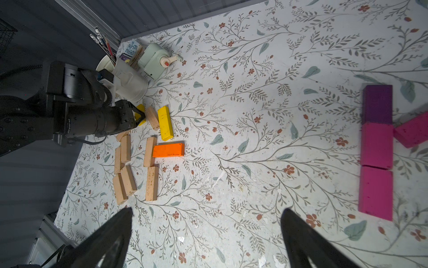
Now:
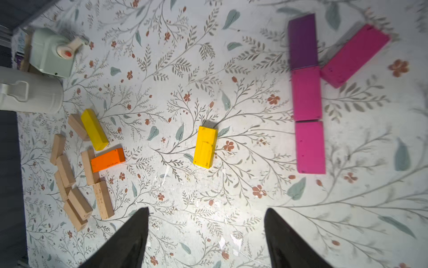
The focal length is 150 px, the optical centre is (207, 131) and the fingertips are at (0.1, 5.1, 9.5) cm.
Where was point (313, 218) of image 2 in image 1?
[371, 265]
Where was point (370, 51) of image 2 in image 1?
out of view
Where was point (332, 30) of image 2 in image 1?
[407, 101]
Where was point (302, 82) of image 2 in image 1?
[374, 134]
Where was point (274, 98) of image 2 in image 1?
[342, 141]
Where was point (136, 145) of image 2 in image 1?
[198, 145]
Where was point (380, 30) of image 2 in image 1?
out of view
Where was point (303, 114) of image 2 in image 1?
[372, 160]
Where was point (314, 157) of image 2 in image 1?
[380, 201]
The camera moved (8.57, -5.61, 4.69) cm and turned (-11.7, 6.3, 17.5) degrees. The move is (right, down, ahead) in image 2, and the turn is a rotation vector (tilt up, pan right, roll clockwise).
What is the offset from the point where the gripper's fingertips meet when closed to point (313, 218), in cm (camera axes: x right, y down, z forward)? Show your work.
Same point in image 1: (371, 265)
Lens distortion: small
Corrected for the turn = (371, 265) rotated by (11.7, -6.3, -17.5) degrees = (346, 169)
Shift in y = 169 - 218 = -49 px
Pixels from centre = 169 - 131 = 38 px
Depth = (focal length · move down - pixels from centre · move ahead) / shift = (150 · (-5.61) - 38 · 4.69) / (-49) = (-841.5 - 178.22) / (-49) = -1019.72 / (-49) = 20.8 cm
Right of the camera ≈ 14.7 cm
Down from the camera ≈ 11.3 cm
From the fingertips = (right, down, depth) - fingertips = (14.7, 11.3, 20.8) - (0.1, 5.1, 9.5) = (14.6, 6.2, 11.3) cm
Between the fingers? no
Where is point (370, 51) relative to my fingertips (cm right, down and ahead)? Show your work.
Same point in image 1: out of view, so can't triangulate
Estimated depth ≈ 16.5 cm
Right of the camera ≈ 18.0 cm
Down from the camera ≈ -8.2 cm
From the fingertips = (right, down, depth) - fingertips = (18.0, -8.2, 16.5) - (0.1, 5.1, 9.5) = (17.9, -13.3, 7.0) cm
Between the fingers? no
